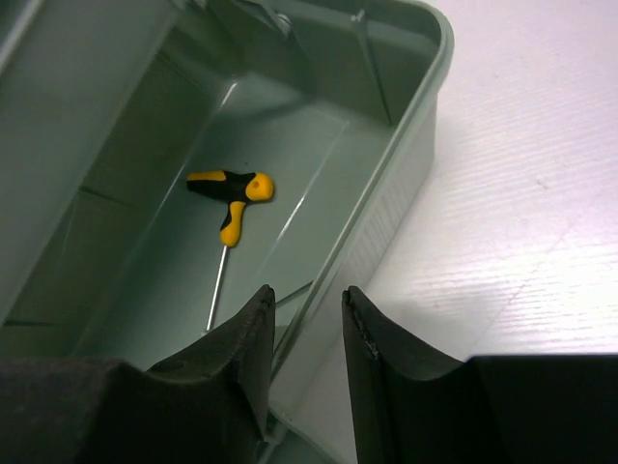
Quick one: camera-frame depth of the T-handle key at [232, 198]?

0.249 m

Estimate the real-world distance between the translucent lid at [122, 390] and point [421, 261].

I can't answer that: there isn't a translucent lid in the photo.

